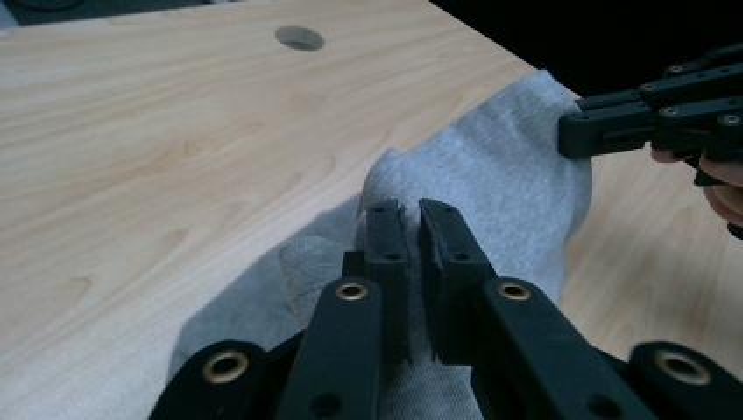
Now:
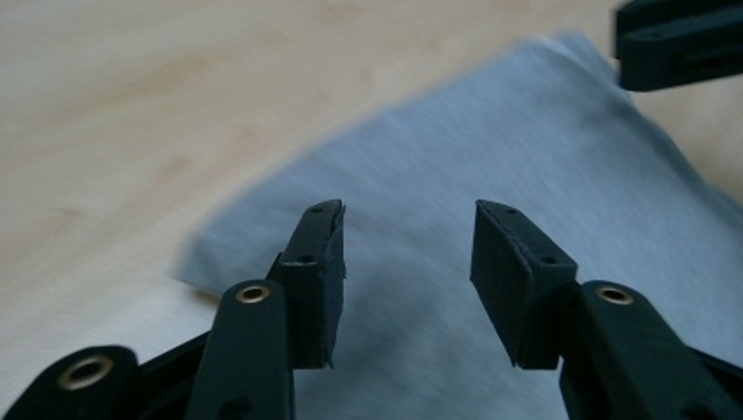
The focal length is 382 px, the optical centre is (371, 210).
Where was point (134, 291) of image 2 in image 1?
[130, 348]
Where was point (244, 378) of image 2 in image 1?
on the gripper
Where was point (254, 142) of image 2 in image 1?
[233, 214]
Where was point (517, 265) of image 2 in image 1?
on the gripper
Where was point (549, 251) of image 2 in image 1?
on the gripper
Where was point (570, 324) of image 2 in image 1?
on the gripper
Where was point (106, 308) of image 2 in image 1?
[105, 365]
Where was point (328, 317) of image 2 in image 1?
on the gripper
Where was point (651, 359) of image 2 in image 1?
on the gripper
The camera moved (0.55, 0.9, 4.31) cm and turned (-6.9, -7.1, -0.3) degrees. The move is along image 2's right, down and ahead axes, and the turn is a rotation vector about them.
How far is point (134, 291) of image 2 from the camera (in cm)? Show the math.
Same point in image 1: (130, 348)
Lens distortion: small
Corrected for the turn = (130, 348) rotated by (6.9, 7.1, 0.3) degrees = (198, 290)
Shift in x = 198 - 134 = 64 px
Pixels from centre = 198 - 371 = -173 px
Depth = (focal length * move right - pixels from centre * move ahead) / shift = (382 * 0.55 - (-173) * 4.31) / 64 = (210.1 - (-745.63)) / 64 = 955.73 / 64 = 14.9 cm
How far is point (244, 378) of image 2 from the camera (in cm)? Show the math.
Same point in image 1: it moves with the camera, so can't triangulate
Depth by eye ≈ 5.0 cm
